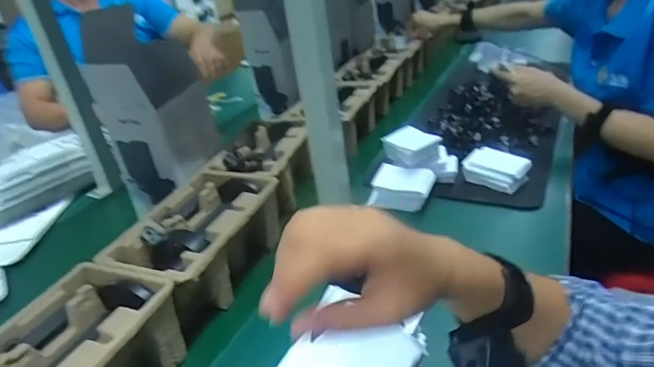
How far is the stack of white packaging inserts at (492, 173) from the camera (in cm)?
73.6
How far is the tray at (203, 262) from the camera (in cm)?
60.6
